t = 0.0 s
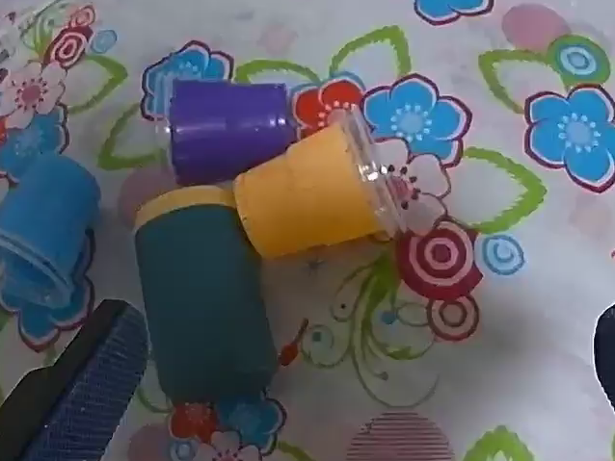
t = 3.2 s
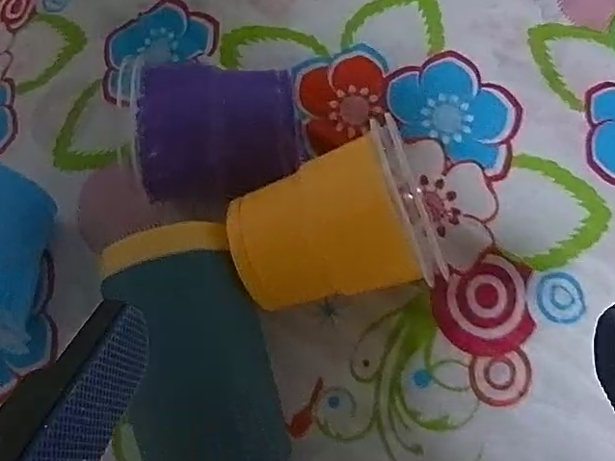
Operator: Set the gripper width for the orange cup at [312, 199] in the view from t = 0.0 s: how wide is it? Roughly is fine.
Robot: Roughly 8 cm
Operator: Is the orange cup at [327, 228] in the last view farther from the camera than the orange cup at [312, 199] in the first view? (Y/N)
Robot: N
